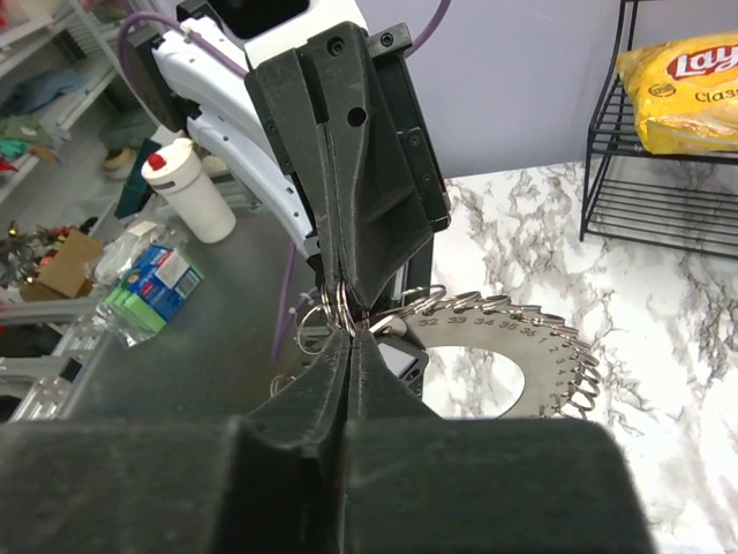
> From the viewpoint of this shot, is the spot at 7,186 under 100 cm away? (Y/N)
N
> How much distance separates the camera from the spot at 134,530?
2.9 cm
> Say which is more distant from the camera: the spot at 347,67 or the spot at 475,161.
the spot at 475,161
